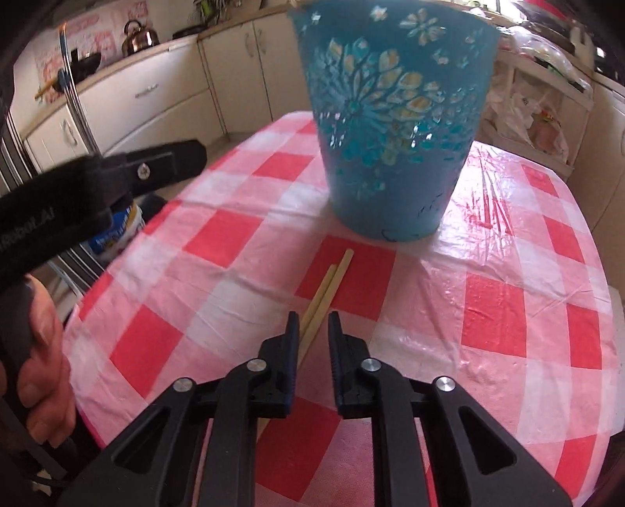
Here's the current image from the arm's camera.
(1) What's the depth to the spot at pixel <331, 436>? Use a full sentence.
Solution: The depth of the spot at pixel <331, 436> is 0.098 metres.
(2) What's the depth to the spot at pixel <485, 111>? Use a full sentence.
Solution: The depth of the spot at pixel <485, 111> is 0.505 metres.
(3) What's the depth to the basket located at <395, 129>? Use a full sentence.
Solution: The depth of the basket located at <395, 129> is 0.100 metres.
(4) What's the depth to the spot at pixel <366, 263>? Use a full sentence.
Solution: The depth of the spot at pixel <366, 263> is 0.164 metres.
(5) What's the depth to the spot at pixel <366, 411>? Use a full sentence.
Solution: The depth of the spot at pixel <366, 411> is 0.066 metres.
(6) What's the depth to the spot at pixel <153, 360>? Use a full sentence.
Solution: The depth of the spot at pixel <153, 360> is 0.126 metres.
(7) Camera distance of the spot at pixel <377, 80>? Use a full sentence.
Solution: From the look of it, the spot at pixel <377, 80> is 0.082 metres from the camera.
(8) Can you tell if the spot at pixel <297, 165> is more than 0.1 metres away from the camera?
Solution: yes
